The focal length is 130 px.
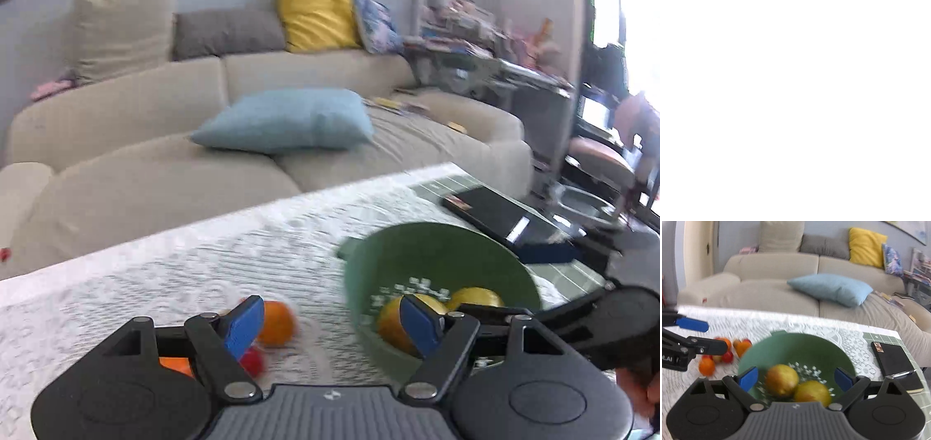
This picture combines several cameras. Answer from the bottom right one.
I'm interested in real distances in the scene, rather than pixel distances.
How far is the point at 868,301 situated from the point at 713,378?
880mm

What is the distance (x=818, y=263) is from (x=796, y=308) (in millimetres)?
731

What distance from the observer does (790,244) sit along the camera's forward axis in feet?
3.65

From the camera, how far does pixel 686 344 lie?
0.09 meters

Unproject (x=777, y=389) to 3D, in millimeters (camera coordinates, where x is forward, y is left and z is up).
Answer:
(207, 33, -98)

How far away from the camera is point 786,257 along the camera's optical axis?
1123 millimetres

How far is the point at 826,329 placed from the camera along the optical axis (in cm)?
47.2

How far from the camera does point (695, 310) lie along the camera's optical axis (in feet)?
1.86

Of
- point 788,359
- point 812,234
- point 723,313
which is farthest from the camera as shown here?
point 812,234

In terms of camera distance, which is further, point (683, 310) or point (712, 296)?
point (712, 296)

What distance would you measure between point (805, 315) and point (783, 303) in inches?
5.59

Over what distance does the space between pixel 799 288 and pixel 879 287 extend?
34.73 inches

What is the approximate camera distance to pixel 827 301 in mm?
714

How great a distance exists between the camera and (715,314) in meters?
0.53

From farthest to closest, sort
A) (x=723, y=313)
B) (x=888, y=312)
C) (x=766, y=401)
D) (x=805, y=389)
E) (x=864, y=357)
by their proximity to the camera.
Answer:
(x=888, y=312)
(x=723, y=313)
(x=864, y=357)
(x=766, y=401)
(x=805, y=389)

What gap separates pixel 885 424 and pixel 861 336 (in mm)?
465

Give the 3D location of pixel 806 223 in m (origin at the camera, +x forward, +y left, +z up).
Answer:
(1.053, -0.106, 1.108)

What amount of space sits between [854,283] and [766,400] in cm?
72.7

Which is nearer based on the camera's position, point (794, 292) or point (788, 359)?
point (788, 359)

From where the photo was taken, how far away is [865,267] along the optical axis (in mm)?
1062

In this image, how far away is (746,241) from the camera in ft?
3.94

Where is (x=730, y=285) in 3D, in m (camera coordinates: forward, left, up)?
(1.019, 0.580, 0.399)
